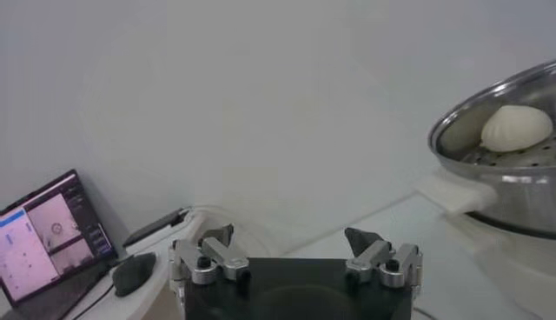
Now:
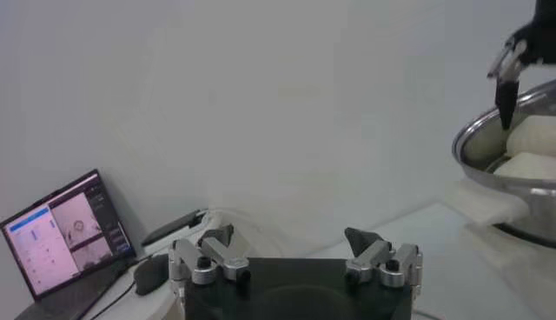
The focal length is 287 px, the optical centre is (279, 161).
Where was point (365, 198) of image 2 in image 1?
[348, 192]
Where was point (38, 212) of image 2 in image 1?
[13, 215]
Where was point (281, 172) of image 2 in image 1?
[264, 168]
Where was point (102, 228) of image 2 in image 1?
[82, 229]
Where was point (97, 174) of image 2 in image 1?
[75, 174]
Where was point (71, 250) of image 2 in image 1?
[50, 253]
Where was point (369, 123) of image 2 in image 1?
[350, 117]
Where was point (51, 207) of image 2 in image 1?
[27, 210]
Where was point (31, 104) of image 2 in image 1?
[1, 103]
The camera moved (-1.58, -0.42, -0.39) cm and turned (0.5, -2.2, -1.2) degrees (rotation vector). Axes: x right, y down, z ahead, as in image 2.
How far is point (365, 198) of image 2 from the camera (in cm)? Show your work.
In image 1: (348, 192)
Lens distortion: small
Without the rotation = (348, 192) rotated by (-0.5, 2.2, 1.2) degrees = (359, 196)
Disparity in x = 359 - 365 = -6 px, too small to triangulate
Depth by eye: about 68.5 cm
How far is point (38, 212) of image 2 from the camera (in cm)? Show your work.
In image 1: (13, 215)
Lens distortion: small
Without the rotation = (13, 215) rotated by (-0.5, 2.2, 1.2) degrees = (31, 210)
Disparity in x = 31 - 38 = -7 px, too small to triangulate
Depth by eye: about 77.1 cm
